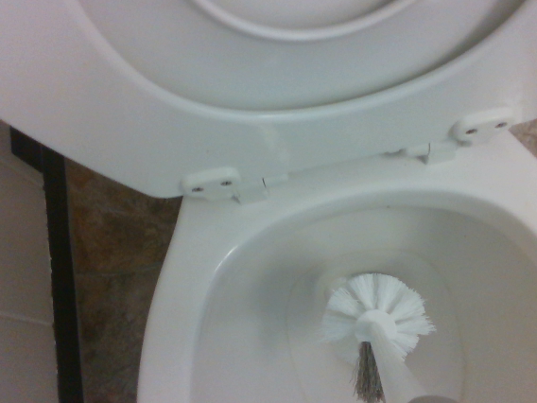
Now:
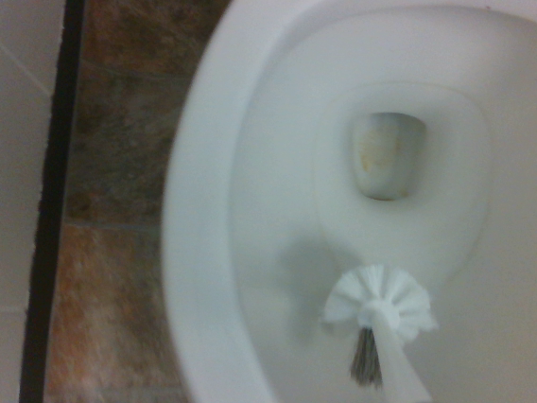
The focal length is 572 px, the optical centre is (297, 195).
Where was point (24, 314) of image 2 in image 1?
out of view
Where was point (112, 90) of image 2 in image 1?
[110, 291]
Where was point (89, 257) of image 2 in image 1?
out of view
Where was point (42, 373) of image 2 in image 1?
out of view
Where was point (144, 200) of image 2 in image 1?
hidden
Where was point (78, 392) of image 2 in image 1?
out of view
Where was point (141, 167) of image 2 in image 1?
hidden
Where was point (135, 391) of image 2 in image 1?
out of view
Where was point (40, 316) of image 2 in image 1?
out of view
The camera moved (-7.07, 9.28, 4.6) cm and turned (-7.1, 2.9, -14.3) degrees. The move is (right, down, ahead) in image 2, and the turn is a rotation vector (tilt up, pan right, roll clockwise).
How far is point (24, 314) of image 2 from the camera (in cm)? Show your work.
In image 1: out of view, so can't triangulate
Estimated depth ≈ 66.1 cm
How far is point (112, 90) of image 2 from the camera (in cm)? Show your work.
In image 1: (110, 291)
Lens distortion: small
Corrected for the turn = (110, 291) rotated by (7.1, -2.9, 14.3) degrees = (70, 168)
Parallax in y = 168 − 90 = 78 px
Pixels from centre = 168 − 195 = -27 px
Depth = (focal length × move down − pixels from centre × move ahead) ÷ parallax = (572 × 9.28 − (-27) × 4.6) ÷ 78 = (5308.16 − (-124.2)) ÷ 78 = 5432.36 ÷ 78 = 69.6 cm
